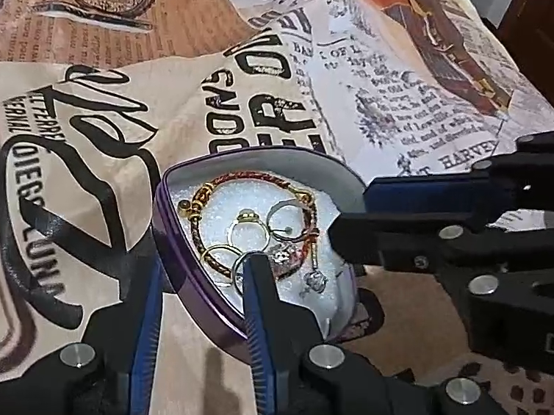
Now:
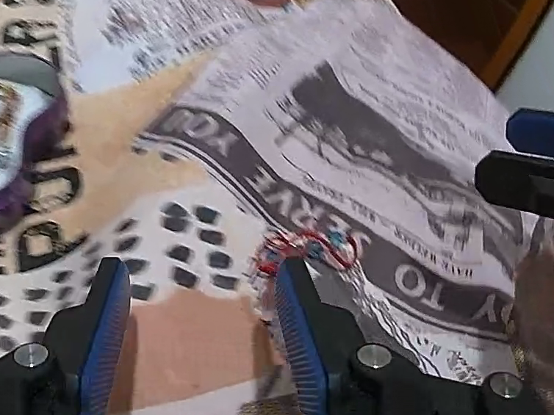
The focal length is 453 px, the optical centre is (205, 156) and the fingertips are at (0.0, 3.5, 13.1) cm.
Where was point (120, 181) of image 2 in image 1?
[430, 313]
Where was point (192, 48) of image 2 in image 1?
[454, 161]
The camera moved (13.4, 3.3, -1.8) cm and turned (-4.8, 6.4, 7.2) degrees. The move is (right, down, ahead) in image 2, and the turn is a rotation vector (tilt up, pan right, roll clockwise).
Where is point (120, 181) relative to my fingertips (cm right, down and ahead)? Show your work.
Match in image 1: (430, 313)
Lens distortion: too large to triangulate
Estimated depth ≈ 21.7 cm
Right of the camera = (x − centre x) × depth ÷ focal length = (120 − 205) × 21.7 ÷ 453 = -4.1 cm
Down from the camera = (y − centre y) × depth ÷ focal length = (181 − 156) × 21.7 ÷ 453 = 1.2 cm
From the fingertips = (right, down, depth) − fingertips = (-4.1, 1.2, 21.7) − (0.0, 3.5, 13.1) = (-4.1, -2.3, 8.6) cm
Is that point where the fingertips would close? no
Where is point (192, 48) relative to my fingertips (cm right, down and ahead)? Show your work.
Match in image 1: (454, 161)
Lens distortion: too large to triangulate
Estimated depth ≈ 28.4 cm
Right of the camera = (x − centre x) × depth ÷ focal length = (192 − 205) × 28.4 ÷ 453 = -0.8 cm
Down from the camera = (y − centre y) × depth ÷ focal length = (48 − 156) × 28.4 ÷ 453 = -6.8 cm
From the fingertips = (right, down, depth) − fingertips = (-0.8, -6.8, 28.4) − (0.0, 3.5, 13.1) = (-0.8, -10.3, 15.3) cm
Is that point where the fingertips would close? no
